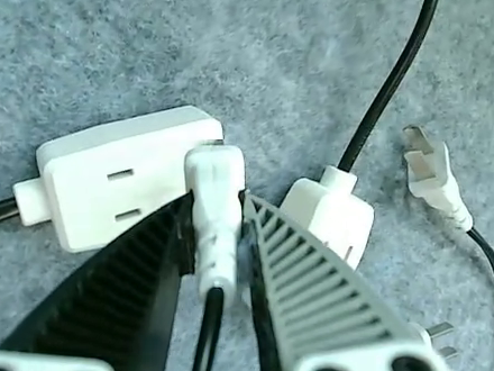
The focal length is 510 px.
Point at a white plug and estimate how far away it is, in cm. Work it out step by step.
Location: (430, 179)
Endpoints: (410, 188), (451, 173)
Apparent span = √((451 − 410)² + (188 − 173)²) = 44 px
Physical span ≈ 1.7 cm
Distance = focal length × physical span ÷ apparent span = 510 × 1.7 ÷ 44 = 19.7 cm
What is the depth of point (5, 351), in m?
0.080
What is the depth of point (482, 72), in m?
0.226
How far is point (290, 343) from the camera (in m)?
0.084
